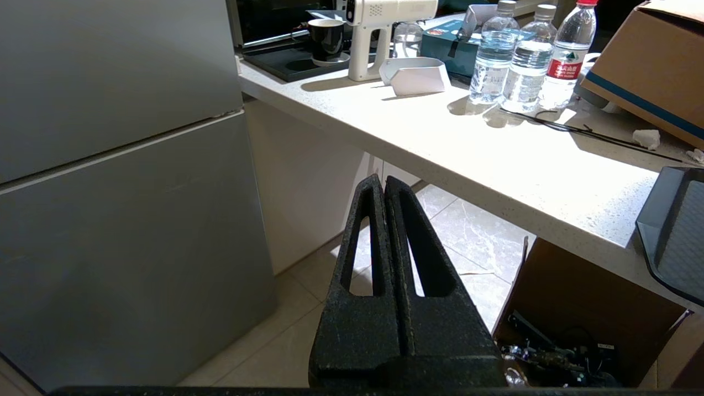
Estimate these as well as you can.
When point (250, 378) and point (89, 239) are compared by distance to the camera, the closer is point (89, 239).
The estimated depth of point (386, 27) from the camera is 31.7 inches.
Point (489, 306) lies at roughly 51.4 inches from the camera.
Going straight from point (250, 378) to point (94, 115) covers 33.6 inches.
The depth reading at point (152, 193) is 30.3 inches.
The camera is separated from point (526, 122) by 26.8 inches.
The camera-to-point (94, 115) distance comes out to 25.0 inches.
